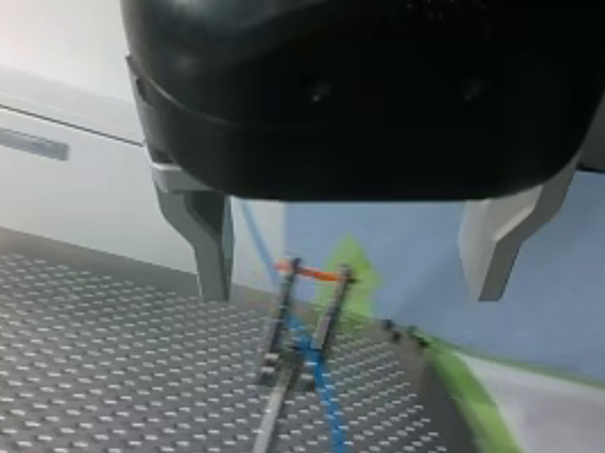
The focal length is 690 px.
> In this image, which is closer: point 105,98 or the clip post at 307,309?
the clip post at 307,309
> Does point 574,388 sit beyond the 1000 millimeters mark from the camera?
no
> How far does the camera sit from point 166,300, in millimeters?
632 millimeters or so.
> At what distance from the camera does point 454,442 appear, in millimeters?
About 539 millimeters.
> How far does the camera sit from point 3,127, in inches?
Somewhere near 42.6 inches.
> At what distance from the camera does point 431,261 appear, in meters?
Maybe 1.029 meters.
